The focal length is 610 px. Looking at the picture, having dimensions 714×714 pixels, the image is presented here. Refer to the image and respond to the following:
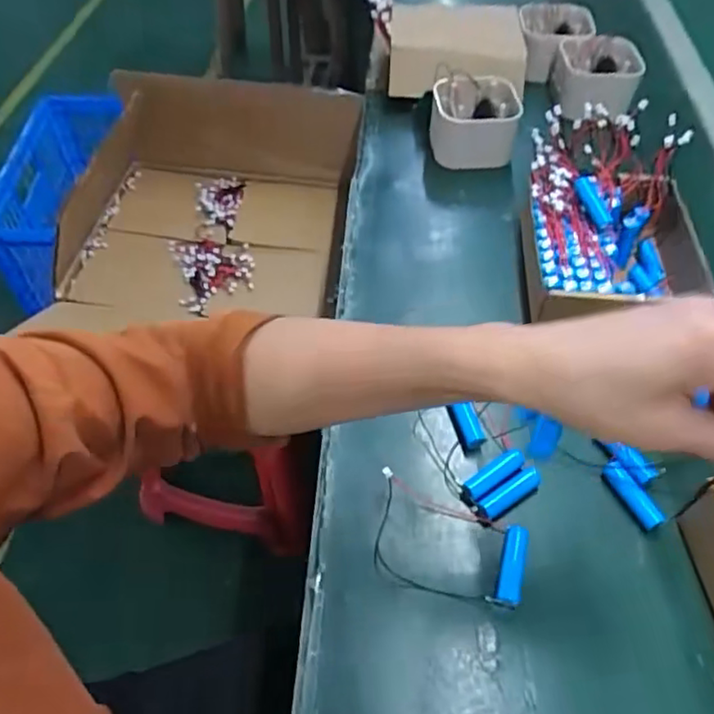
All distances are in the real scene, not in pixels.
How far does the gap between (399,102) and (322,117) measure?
0.111m

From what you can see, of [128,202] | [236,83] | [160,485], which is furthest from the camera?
[160,485]

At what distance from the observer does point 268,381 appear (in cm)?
33.8

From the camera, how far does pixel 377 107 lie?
0.737m

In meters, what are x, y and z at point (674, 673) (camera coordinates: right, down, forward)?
(0.191, 0.191, 0.370)

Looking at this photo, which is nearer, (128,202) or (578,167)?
(578,167)

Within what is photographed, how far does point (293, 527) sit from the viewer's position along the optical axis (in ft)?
3.387

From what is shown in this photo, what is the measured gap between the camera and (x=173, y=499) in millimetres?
1064

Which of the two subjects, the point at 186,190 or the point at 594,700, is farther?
the point at 186,190

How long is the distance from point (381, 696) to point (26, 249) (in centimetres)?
98.2

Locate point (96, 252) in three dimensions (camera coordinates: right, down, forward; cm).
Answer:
(-33.1, -13.2, 78.0)

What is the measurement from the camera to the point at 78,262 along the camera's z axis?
781 millimetres

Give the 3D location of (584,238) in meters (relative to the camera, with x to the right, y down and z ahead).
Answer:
(0.194, -0.101, 0.526)

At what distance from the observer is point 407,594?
400 mm

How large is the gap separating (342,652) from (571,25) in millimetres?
724

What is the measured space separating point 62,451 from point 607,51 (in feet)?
2.382

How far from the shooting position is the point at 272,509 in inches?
40.29

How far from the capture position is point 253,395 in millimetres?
339

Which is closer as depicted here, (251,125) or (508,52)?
(508,52)

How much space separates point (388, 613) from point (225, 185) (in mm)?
660

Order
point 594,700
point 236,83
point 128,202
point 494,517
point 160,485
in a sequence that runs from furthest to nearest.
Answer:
point 160,485
point 128,202
point 236,83
point 494,517
point 594,700

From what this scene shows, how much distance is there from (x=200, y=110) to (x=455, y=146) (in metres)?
0.343

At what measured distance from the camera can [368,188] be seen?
64.5 cm
